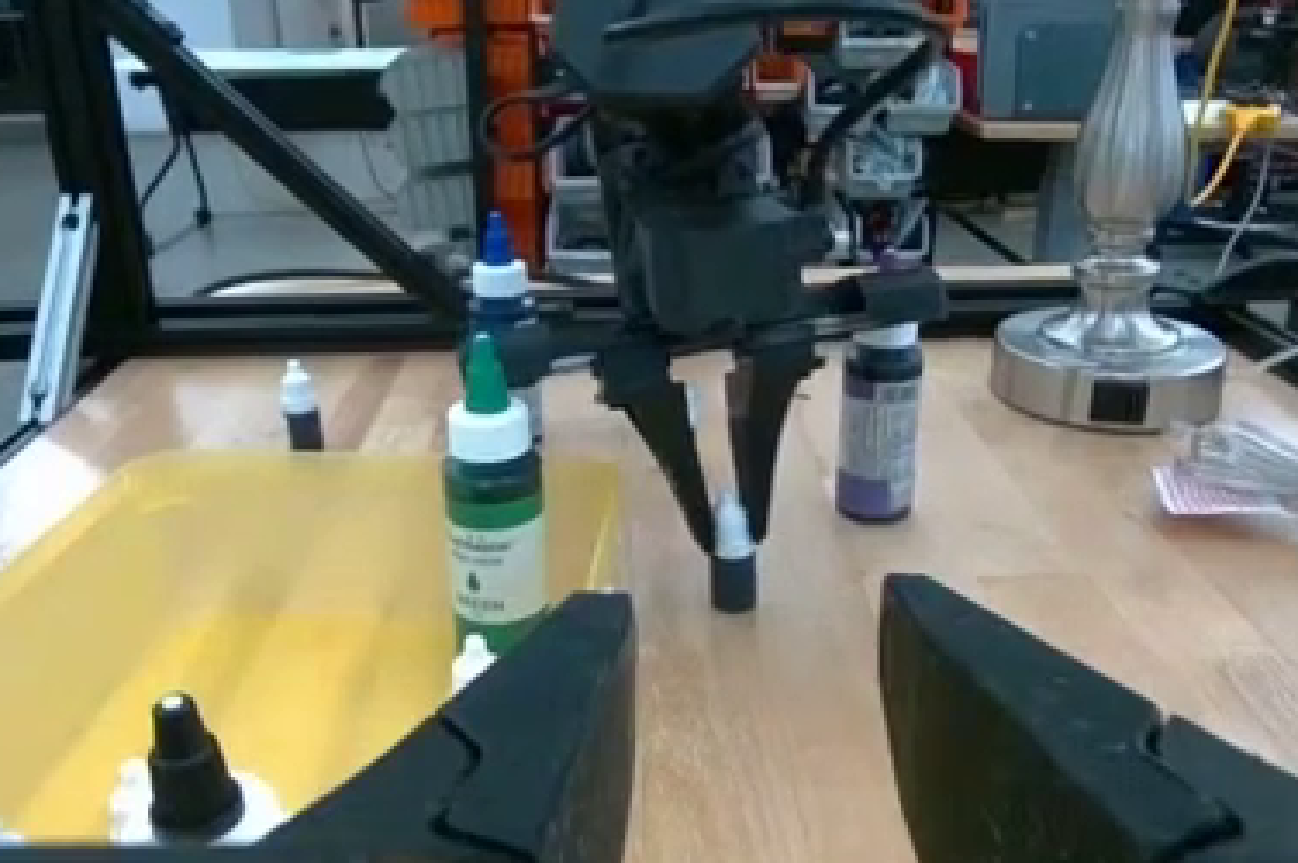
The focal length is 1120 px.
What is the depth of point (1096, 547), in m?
0.48
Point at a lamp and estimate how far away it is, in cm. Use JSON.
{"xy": [1109, 367], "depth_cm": 59.1}
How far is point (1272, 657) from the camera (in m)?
0.40
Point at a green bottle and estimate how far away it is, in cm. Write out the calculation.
Pixel: (495, 478)
Opposite edges: (446, 497), (539, 493)
Size in the image = √((539 − 446)² + (497 − 493)²) = 93 px
Real size ≈ 3.1 cm
Depth = focal length × real size ÷ size in the image = 1120 × 3.1 ÷ 93 = 37.3 cm
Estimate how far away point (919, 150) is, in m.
2.22
